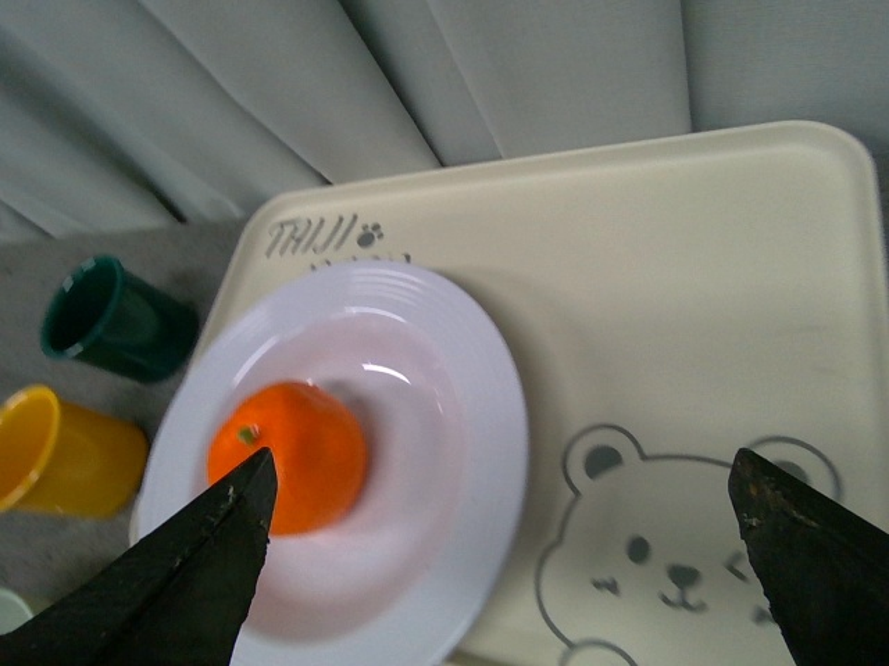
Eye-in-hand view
[INFO] the green cup at pixel <109, 319> separation from fingertips: 34.4 cm
[INFO] the plate at pixel <384, 586> L/R of the fingertips: left
[INFO] fingers-to-plate at pixel <384, 586> vertical offset, gripper frame: 15.8 cm down
[INFO] TCP to the plate at pixel <384, 586> along tool axis: 8.9 cm
